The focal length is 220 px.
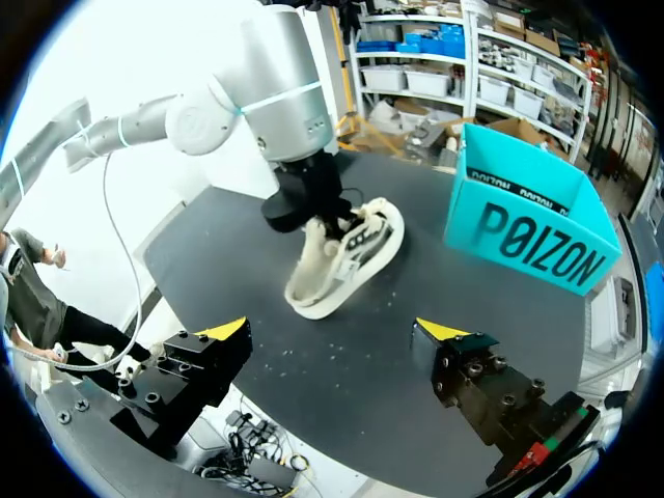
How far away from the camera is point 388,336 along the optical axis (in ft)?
0.991

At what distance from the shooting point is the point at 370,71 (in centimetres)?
165.2

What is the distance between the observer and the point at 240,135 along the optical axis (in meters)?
0.430

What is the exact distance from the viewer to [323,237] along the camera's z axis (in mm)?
354

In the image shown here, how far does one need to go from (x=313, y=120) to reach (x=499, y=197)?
27.9 cm

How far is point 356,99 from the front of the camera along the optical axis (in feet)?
6.852

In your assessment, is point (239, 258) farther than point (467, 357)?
Yes

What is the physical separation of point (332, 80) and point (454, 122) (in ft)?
4.240

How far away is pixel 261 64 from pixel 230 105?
2.61 inches

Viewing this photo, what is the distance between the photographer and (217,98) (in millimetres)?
178

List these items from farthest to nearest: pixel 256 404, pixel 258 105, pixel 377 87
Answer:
pixel 377 87 → pixel 256 404 → pixel 258 105

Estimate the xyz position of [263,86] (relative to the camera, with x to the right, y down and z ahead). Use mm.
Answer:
(-70, -159, 166)

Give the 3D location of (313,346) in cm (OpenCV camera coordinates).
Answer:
(-3.0, 15.2, 31.1)

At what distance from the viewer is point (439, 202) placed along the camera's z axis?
0.462 meters

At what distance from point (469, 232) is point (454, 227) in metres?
0.029

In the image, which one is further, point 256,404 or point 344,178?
point 344,178

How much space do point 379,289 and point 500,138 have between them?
0.479 meters

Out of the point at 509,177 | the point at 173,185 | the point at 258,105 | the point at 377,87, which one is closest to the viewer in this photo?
the point at 258,105

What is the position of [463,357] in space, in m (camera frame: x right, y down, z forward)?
(0.047, 0.040, 0.062)

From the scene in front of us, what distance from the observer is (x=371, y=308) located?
33.6cm

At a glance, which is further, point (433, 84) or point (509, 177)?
point (433, 84)

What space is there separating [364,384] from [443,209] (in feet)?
1.292

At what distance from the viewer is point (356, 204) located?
0.497 meters
